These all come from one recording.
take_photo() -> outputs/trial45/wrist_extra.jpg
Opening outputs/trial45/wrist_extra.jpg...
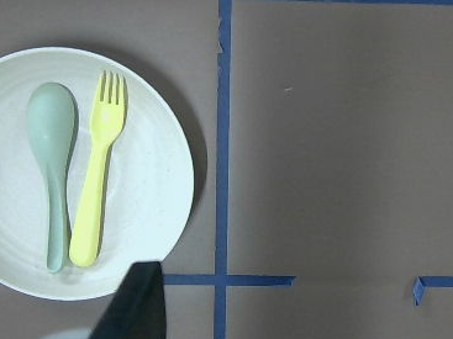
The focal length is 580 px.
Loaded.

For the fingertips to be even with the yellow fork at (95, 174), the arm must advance 28.3 centimetres.
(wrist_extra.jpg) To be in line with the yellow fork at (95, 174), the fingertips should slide 17.3 centimetres left.
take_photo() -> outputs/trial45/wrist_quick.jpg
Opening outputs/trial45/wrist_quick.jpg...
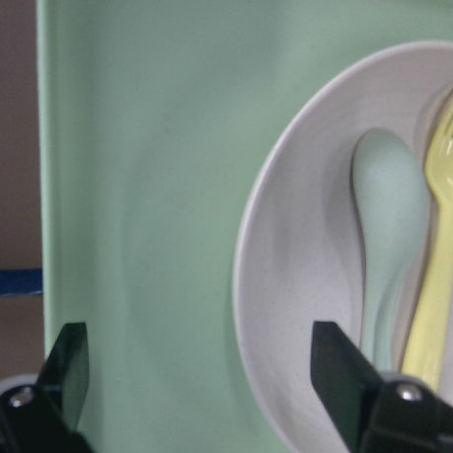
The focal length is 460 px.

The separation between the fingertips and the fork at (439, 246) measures 14.1 centimetres.
